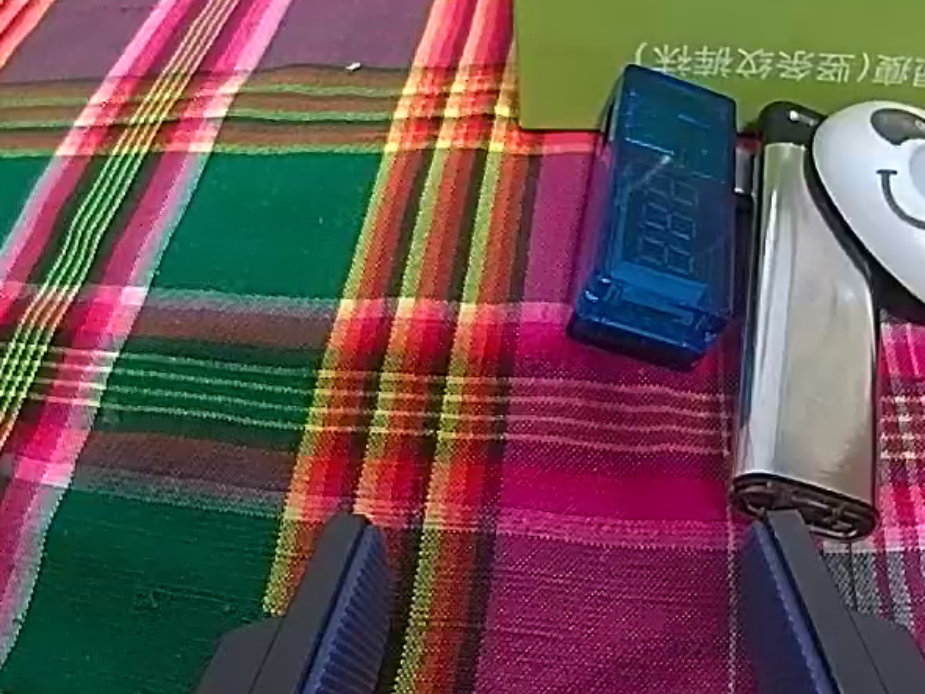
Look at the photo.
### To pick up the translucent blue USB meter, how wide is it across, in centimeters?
2.5 cm.

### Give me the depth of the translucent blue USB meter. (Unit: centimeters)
15.3 cm.

